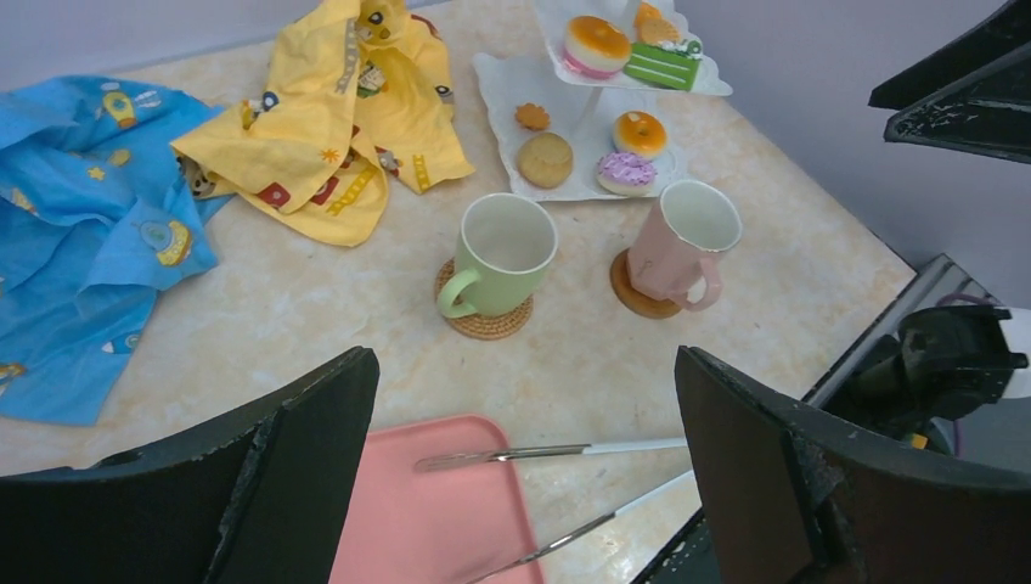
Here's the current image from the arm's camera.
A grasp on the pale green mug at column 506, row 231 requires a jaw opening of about 2.8 inches.
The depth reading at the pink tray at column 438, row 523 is 16.0 inches.
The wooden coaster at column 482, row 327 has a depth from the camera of 19.7 inches.
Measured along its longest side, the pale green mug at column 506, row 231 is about 4.4 inches.
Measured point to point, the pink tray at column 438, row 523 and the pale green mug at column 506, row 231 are 9.9 inches apart.
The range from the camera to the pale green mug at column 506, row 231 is 18.9 inches.
